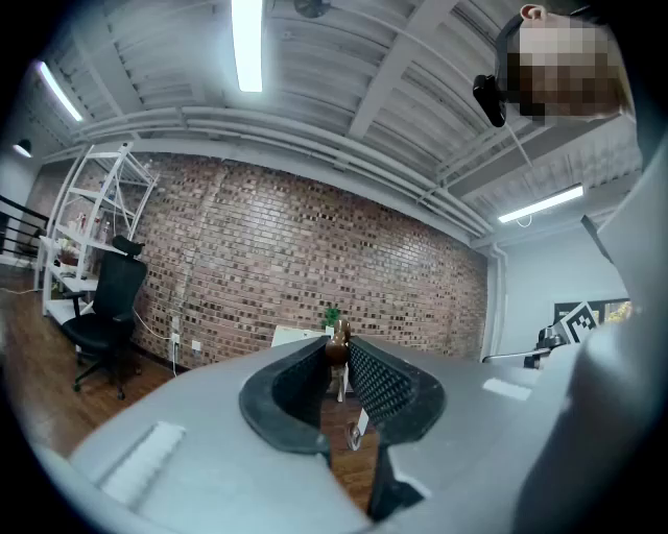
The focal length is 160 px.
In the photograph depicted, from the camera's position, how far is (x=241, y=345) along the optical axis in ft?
4.015

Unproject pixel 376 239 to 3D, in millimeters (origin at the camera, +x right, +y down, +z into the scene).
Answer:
(478, -293, 1807)

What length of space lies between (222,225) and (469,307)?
12.366ft

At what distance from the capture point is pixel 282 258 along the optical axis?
145.5 centimetres

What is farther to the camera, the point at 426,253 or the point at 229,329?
the point at 426,253

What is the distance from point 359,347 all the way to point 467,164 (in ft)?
7.897

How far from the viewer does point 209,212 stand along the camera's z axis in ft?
4.186

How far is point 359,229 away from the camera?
69.06 inches

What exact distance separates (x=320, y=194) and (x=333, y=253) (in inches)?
27.13

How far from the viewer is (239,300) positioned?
128.0 centimetres

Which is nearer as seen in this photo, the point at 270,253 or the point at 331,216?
the point at 270,253

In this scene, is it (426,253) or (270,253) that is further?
(426,253)

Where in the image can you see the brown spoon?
[336,343]

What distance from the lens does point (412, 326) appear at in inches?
71.06

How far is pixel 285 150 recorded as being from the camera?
5.184 ft

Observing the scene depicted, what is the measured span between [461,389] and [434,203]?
8.119 feet

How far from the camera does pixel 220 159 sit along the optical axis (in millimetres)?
1353

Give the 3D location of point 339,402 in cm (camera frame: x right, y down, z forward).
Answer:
(4.2, 139.8, 129.1)
